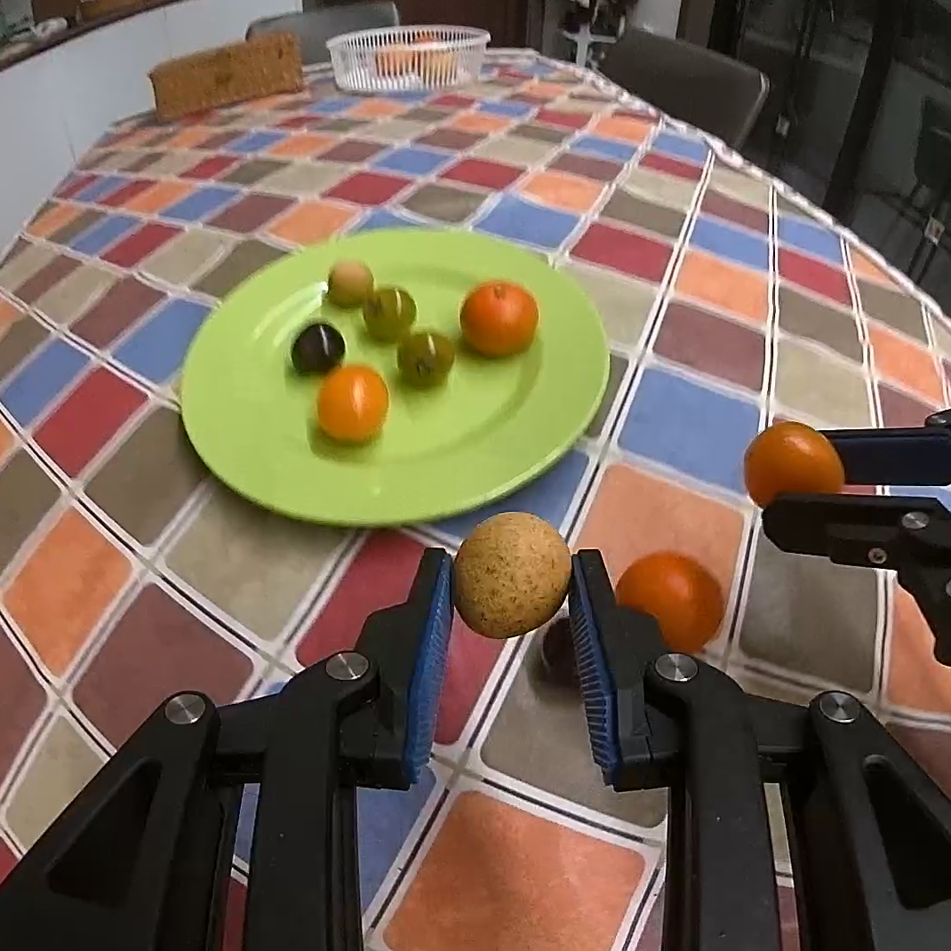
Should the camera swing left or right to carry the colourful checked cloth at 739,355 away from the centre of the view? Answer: Left.
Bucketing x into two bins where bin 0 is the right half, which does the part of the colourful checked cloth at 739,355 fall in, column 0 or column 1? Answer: Column 0.
